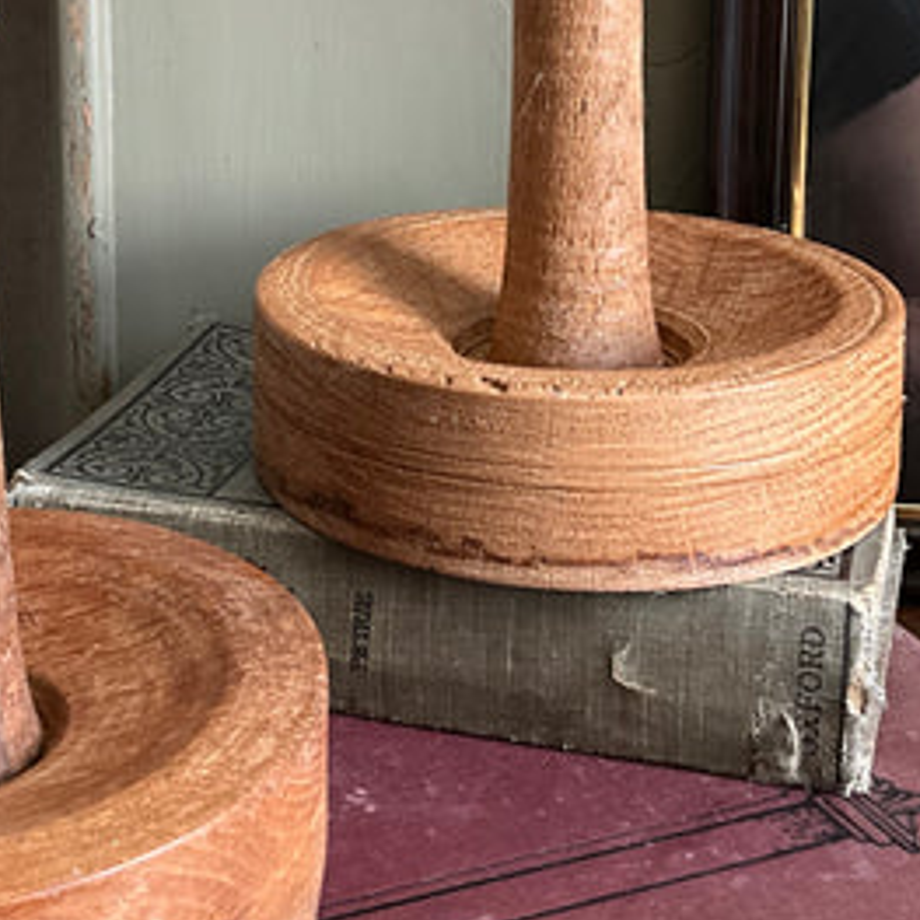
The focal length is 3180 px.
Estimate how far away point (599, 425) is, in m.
0.52
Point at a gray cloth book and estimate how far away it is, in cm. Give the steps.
Location: (508, 638)
Opposite edges: (40, 456), (872, 729)
Size in pixels = sqrt((872 - 40)^2 + (729 - 456)^2) = 876 px
Real size ≈ 15.1 cm
Distance from the camera = focal length * real size / size in pixels = 3180 * 15.1 / 876 = 54.8 cm
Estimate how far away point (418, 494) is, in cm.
53.1
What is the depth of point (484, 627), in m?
0.55
